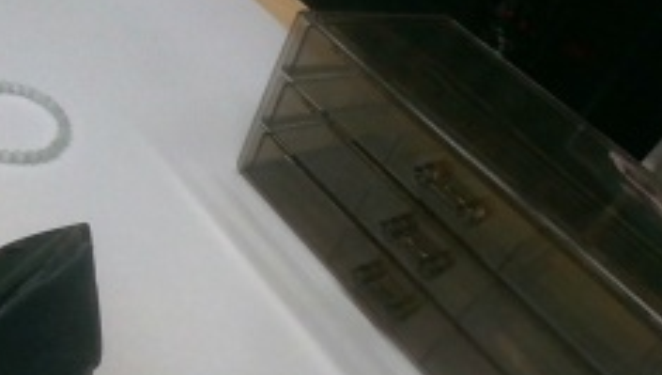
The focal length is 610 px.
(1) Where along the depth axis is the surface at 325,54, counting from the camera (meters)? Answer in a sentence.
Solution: Relative to the camera, the surface at 325,54 sits at a depth of 0.298 m.
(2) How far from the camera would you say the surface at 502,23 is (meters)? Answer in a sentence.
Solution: Seen from the camera, the surface at 502,23 lies at a depth of 1.779 m.
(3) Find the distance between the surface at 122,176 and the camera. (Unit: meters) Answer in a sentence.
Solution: The surface at 122,176 appears at a camera distance of 0.318 m.
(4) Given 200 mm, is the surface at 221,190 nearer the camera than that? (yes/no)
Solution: No
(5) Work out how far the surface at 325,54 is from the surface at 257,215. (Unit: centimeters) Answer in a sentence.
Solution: The estimated distance from the surface at 257,215 to the surface at 325,54 is 9.6 cm.
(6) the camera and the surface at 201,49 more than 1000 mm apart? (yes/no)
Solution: No
